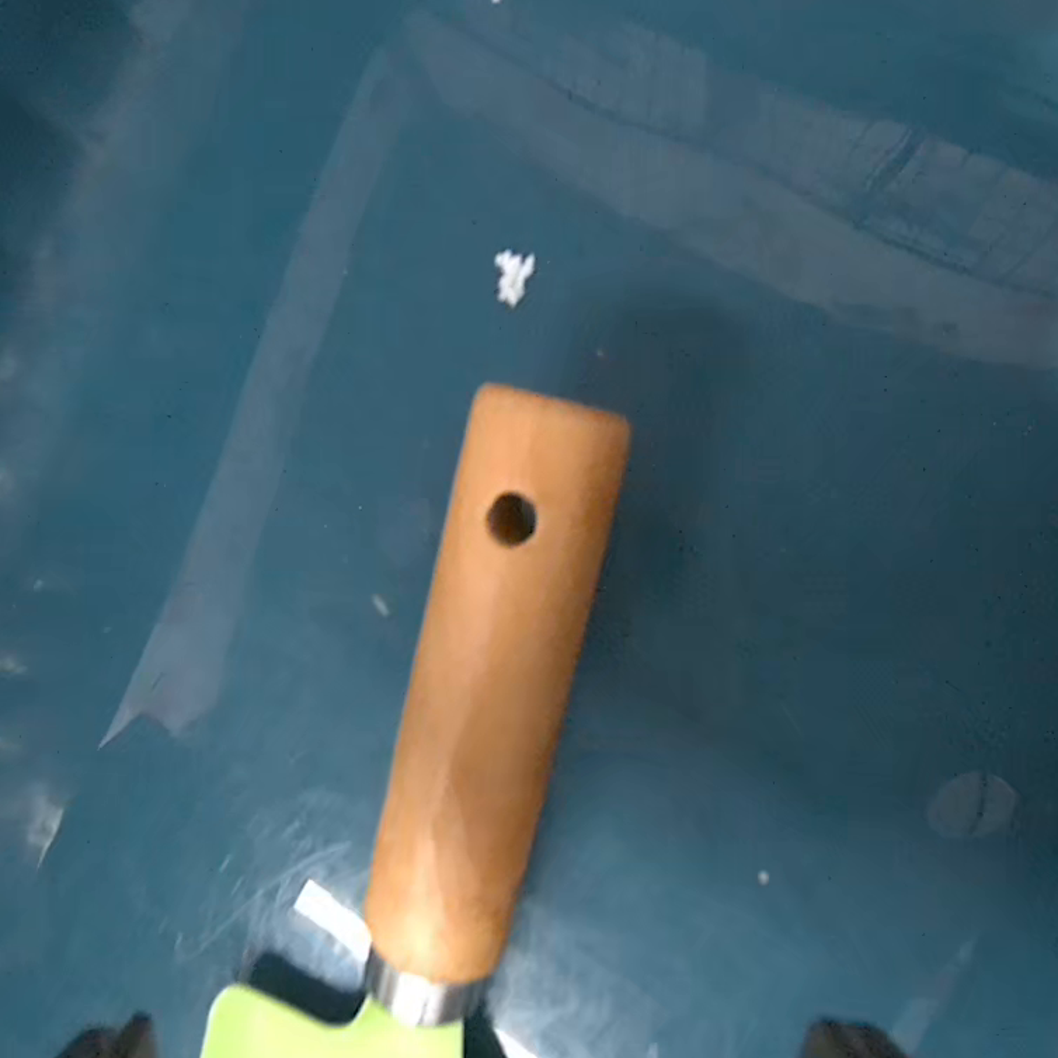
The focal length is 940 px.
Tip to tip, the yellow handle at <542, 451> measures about 8 cm.
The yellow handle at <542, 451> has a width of 2 cm.
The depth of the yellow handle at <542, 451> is 13 cm.
